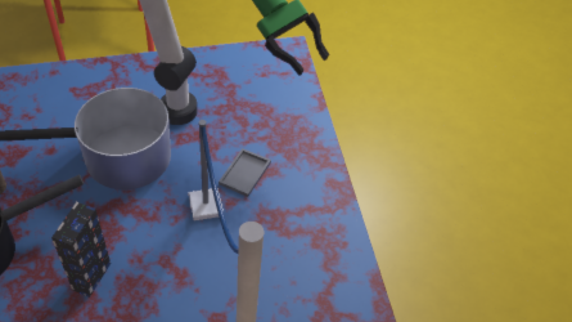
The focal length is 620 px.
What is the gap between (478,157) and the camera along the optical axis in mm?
2448

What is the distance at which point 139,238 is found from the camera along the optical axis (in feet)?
4.005

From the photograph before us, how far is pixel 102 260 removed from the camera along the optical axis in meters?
1.130

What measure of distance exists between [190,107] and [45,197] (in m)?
0.422

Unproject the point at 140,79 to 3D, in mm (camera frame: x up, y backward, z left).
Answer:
(206, -1528, 364)

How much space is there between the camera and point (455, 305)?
203.1cm

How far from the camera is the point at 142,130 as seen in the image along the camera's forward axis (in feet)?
4.625

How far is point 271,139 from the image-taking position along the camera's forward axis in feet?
4.672

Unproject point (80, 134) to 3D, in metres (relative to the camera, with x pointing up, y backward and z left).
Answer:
(0.060, -1.294, 0.444)

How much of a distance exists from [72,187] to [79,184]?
13 millimetres

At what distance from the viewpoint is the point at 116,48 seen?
2.738 meters

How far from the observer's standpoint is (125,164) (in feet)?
4.049

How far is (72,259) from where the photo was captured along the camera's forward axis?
1.024 metres

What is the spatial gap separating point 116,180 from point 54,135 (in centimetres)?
15.9

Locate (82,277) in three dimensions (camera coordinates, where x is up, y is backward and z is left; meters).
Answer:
(-0.210, -1.068, 0.366)
